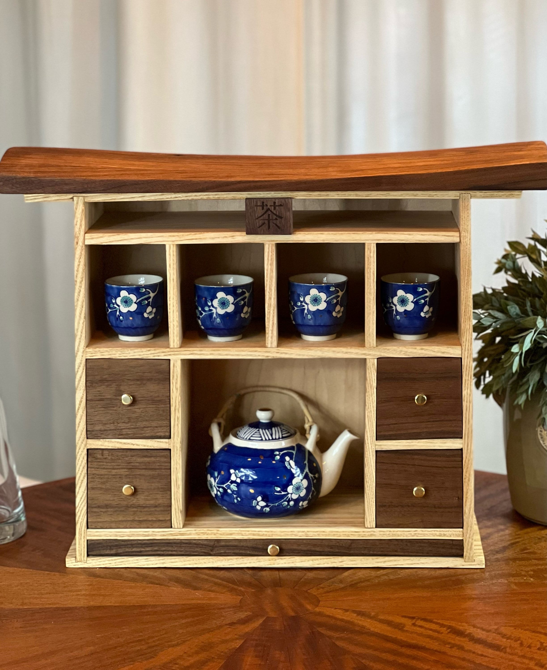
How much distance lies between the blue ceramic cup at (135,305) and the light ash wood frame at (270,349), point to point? 15 centimetres
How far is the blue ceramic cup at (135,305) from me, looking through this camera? 131 centimetres
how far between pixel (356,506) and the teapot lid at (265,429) 15 centimetres
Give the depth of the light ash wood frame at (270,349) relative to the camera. 130 centimetres
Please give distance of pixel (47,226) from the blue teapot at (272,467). 66 centimetres
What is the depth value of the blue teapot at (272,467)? 132 centimetres
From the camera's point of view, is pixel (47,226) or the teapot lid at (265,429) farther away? Pixel (47,226)
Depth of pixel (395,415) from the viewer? 131 centimetres
